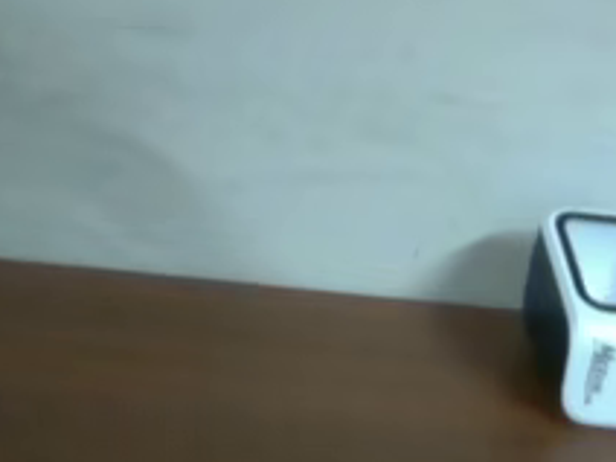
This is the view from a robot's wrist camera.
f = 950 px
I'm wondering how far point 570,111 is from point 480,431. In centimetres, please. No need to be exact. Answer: ~22 cm
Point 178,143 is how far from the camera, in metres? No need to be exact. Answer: ~0.62 m
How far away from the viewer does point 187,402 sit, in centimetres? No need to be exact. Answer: ~52 cm
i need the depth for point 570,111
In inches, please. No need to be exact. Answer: ~25 in
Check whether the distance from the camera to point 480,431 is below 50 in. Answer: yep
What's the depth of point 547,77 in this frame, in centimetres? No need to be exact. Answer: ~61 cm
